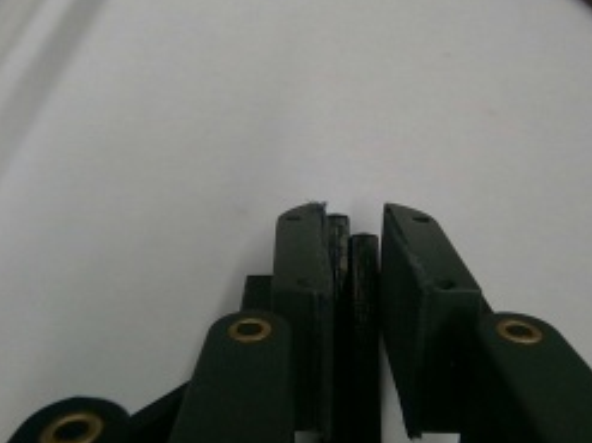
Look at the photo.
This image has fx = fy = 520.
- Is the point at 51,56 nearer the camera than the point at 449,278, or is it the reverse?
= point at 449,278
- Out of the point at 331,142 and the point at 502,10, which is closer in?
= point at 331,142
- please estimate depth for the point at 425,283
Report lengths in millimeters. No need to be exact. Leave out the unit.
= 71
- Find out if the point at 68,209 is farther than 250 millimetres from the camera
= No.
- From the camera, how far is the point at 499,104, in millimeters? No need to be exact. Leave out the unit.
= 137
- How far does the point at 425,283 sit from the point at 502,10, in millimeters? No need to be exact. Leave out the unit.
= 116
